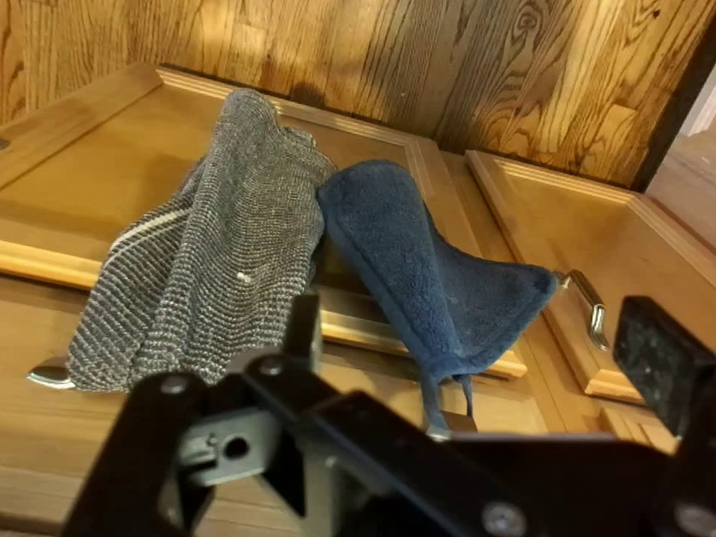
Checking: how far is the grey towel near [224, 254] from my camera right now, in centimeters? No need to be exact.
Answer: Approximately 33 centimeters.
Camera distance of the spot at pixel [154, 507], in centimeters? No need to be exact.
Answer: Approximately 8 centimeters.
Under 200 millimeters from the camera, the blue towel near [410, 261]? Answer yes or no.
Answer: No.
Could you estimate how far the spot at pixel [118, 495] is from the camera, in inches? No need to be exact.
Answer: Approximately 3 inches.
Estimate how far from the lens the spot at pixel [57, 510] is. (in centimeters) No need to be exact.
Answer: Approximately 22 centimeters.
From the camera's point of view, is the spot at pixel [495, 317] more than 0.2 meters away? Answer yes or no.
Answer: Yes.
